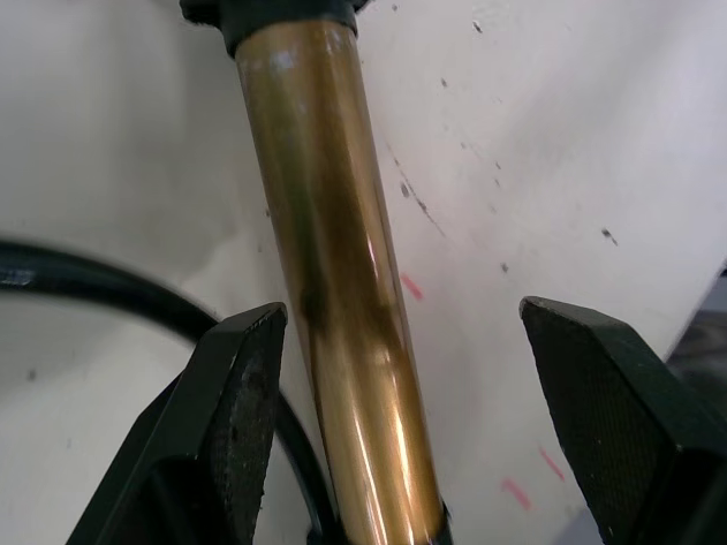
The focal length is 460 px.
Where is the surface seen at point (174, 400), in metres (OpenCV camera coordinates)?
(-0.027, 0.018, 0.066)

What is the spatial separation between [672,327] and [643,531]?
0.606ft

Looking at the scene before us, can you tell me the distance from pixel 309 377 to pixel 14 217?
7.4cm

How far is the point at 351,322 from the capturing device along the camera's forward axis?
10.6 cm

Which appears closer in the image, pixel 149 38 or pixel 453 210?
pixel 149 38

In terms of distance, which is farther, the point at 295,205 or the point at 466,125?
the point at 466,125

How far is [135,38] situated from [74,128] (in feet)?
0.083

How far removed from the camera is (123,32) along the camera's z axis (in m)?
0.102

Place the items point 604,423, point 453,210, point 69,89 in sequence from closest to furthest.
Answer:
point 604,423
point 69,89
point 453,210

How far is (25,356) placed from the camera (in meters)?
0.097

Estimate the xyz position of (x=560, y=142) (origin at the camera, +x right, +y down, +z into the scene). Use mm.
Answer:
(75, -50, 173)

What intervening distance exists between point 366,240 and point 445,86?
2.78 inches

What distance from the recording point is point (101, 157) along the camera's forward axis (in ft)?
0.333

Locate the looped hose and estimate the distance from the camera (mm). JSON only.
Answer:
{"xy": [97, 282], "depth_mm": 91}

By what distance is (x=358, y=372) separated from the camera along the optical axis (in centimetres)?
10.8

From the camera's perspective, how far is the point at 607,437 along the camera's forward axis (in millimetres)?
72

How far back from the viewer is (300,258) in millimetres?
106

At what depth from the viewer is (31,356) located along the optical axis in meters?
0.097
